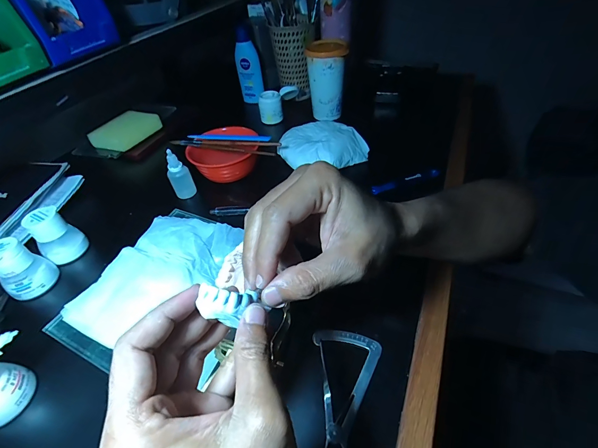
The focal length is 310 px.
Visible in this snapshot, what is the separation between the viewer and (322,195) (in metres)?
0.202

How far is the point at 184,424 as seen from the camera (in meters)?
0.145

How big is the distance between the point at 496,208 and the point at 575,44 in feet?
2.195

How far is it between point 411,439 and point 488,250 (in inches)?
7.57

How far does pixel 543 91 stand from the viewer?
81.6 centimetres

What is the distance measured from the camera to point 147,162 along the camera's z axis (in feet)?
1.899

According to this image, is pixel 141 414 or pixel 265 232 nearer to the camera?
pixel 141 414

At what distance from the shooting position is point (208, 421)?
150 millimetres

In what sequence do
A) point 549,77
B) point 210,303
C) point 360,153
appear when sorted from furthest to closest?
point 549,77 > point 360,153 > point 210,303

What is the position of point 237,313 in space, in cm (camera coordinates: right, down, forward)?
(-3.7, 5.3, 18.4)

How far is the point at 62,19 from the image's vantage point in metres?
0.397

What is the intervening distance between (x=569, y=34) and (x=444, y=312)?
2.351 ft

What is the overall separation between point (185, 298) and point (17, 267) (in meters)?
0.294

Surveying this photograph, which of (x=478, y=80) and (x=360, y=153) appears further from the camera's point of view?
(x=478, y=80)

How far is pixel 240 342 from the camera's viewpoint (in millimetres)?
173

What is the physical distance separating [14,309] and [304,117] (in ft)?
1.919

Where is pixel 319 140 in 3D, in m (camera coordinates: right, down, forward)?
(0.032, -0.129, 0.480)

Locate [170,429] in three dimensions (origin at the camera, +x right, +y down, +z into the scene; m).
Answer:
(-0.059, 0.093, 0.142)

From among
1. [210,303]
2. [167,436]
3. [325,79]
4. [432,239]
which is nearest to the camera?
[167,436]

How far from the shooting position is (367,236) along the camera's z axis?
0.203 m

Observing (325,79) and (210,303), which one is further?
(325,79)

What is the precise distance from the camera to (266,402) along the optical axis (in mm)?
148

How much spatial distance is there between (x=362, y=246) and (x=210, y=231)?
24.6 centimetres
